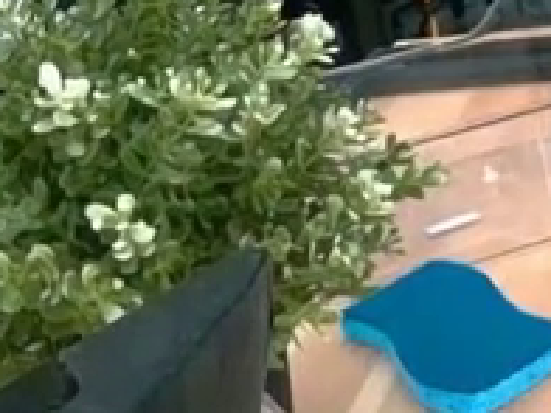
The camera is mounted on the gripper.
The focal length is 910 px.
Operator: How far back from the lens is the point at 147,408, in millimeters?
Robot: 70 mm.
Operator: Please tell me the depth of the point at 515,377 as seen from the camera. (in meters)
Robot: 0.384 m.
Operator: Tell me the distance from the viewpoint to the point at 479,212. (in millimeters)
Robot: 553 mm.
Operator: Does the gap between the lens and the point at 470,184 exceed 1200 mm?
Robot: No.
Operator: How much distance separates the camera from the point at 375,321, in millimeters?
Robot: 453 mm.
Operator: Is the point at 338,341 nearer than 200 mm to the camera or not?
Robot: No.
